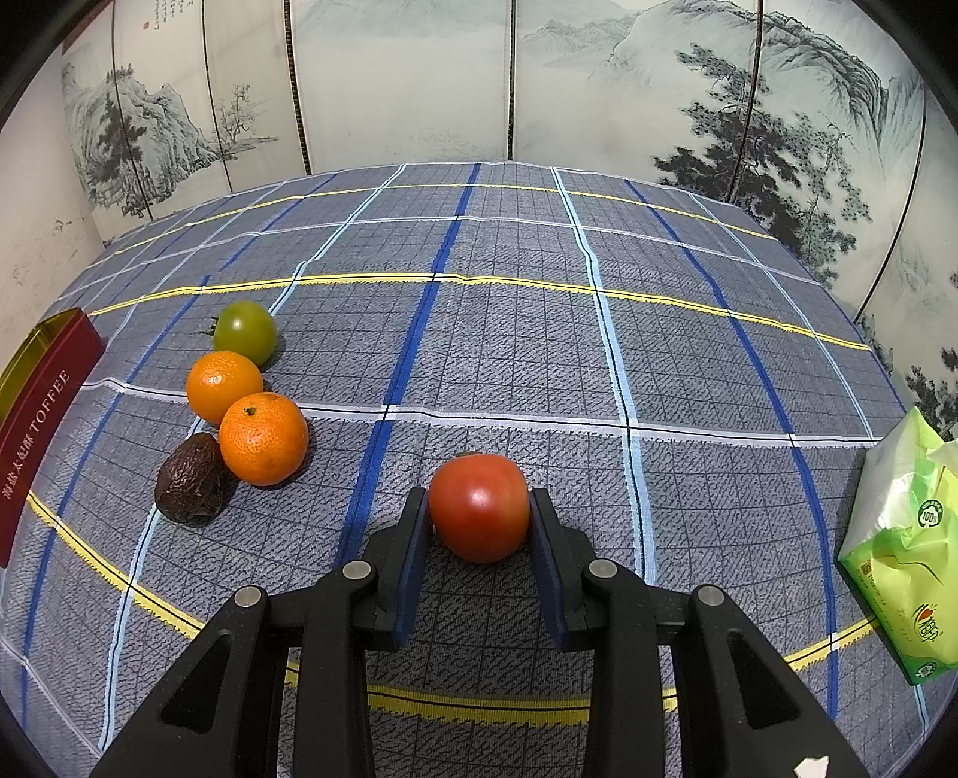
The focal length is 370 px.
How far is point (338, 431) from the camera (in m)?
0.149
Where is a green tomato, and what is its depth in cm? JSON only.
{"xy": [244, 328], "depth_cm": 15.4}
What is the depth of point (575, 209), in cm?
31.2
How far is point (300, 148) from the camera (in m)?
0.662
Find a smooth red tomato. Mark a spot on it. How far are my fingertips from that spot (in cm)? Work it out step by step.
Where the fingertips would meet: pixel (479, 508), depth ≈ 12.9 cm
Smooth red tomato: pixel (477, 492), depth ≈ 10.1 cm
Ahead = object depth − fingertip depth = 10.1 − 12.9 = -2.8 cm
Right of the fingertips ≈ -0.1 cm
Down from the fingertips ≈ -1.3 cm
Straight-line distance = √(ahead² + right² + down²) = √((-2.8)² + (-0.1)² + (-1.3)²) = 3.1 cm
